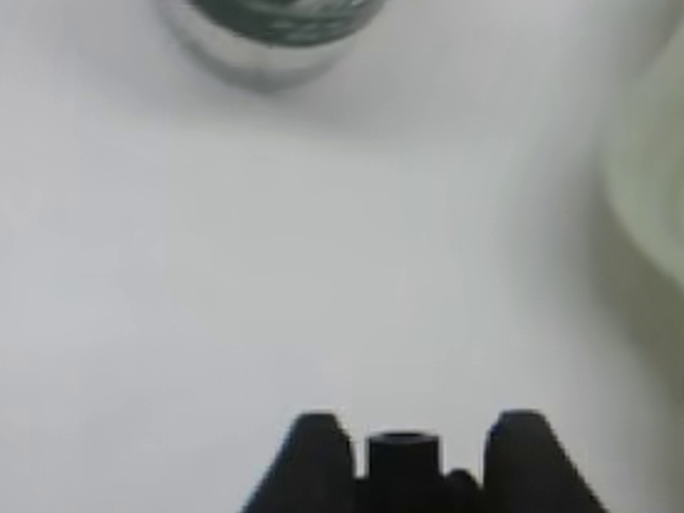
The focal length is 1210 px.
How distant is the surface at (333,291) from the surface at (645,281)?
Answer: 8.3 cm
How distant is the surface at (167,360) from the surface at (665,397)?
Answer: 12.5 cm
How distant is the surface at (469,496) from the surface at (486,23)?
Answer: 23.1 cm
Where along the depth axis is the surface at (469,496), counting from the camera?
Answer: 11.8 cm
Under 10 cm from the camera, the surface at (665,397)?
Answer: no
